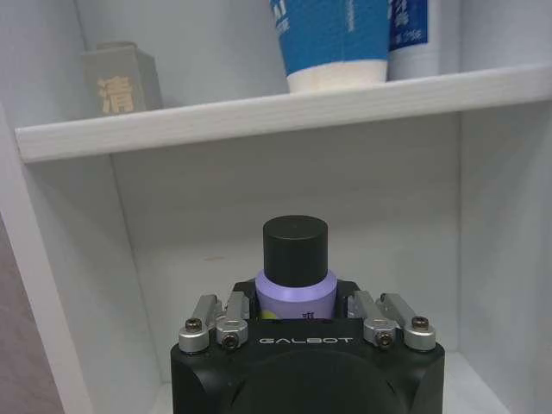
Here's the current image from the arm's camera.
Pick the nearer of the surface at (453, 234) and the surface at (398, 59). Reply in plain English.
Between the surface at (398, 59) and the surface at (453, 234), the nearer to the camera turns out to be the surface at (398, 59).
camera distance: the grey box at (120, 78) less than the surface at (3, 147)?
No
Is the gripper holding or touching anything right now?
It appears to have a purple bottle with a black cap between its fingers.
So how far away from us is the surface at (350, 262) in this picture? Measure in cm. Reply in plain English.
The distance from the camera to the surface at (350, 262) comes out to 28.1 cm.
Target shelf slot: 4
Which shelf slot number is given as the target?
The target shelf slot is 4.
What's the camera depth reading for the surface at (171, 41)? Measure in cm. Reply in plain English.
The distance between the lens and the surface at (171, 41) is 24.0 cm.
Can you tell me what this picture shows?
A black robot gripper reaches into a white shelf unit toward a purple bottle with a black cap, with a blue and white cup and a few other items on the shelf above.
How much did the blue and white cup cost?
I can't tell its price from the photo.
